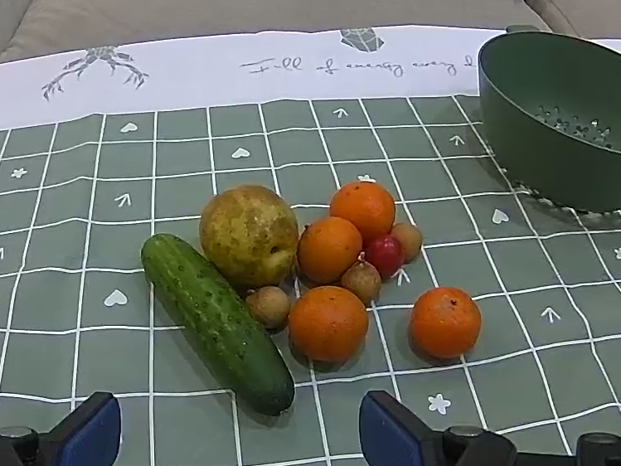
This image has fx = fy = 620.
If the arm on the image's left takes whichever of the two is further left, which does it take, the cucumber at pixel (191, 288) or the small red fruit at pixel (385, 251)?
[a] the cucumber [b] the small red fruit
a
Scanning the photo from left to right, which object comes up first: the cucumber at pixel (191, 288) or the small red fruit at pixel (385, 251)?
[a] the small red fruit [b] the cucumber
b
